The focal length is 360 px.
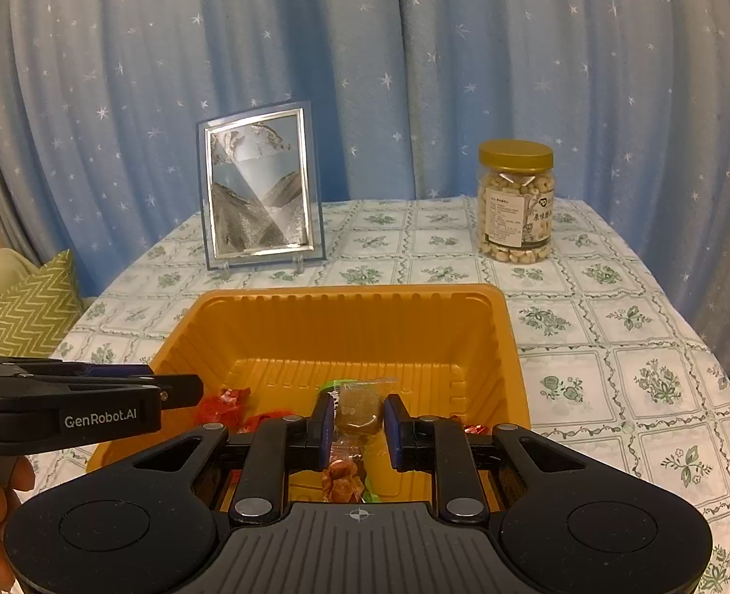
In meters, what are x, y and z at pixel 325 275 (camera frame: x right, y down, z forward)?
(-0.049, -0.027, 0.448)

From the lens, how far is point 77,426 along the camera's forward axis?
0.087 m

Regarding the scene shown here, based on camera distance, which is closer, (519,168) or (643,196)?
(519,168)

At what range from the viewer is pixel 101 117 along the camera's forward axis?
628mm

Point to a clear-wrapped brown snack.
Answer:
(357, 409)

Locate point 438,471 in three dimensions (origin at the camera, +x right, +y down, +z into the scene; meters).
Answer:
(0.016, 0.036, 0.068)

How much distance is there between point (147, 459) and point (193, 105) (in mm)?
784

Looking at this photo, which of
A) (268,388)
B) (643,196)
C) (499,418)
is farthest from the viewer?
(643,196)

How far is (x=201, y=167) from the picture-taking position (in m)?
0.449

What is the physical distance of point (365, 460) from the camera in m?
0.234

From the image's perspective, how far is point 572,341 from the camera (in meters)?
0.298

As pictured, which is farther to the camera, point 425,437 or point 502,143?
point 502,143

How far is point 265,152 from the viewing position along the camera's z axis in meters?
0.437

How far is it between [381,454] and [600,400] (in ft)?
0.603

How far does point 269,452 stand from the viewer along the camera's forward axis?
0.074 meters

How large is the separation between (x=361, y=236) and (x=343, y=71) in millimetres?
301

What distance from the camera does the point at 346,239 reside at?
52.7cm

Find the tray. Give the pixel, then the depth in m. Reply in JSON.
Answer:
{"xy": [350, 330], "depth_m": 0.304}

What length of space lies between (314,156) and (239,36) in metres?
0.397

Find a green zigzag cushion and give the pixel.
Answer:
(28, 311)
